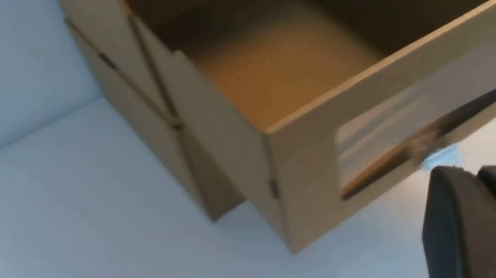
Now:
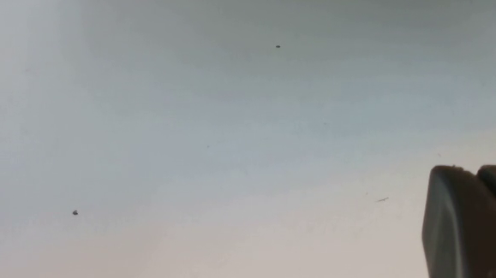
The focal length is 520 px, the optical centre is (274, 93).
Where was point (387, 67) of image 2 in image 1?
out of view
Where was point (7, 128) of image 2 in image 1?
out of view
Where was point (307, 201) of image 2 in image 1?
out of view
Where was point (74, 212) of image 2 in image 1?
out of view
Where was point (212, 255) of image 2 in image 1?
out of view
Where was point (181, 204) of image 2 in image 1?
out of view
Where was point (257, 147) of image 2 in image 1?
out of view
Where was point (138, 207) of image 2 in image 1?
out of view
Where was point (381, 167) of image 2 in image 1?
out of view
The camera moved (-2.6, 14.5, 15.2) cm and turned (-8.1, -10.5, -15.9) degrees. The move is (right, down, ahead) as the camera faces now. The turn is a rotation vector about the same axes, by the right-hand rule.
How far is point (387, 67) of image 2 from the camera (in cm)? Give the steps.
Same point in image 1: out of view, so can't triangulate
Depth ≈ 29.7 cm
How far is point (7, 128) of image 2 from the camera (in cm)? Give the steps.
Same point in image 1: out of view, so can't triangulate
Depth ≈ 28.5 cm
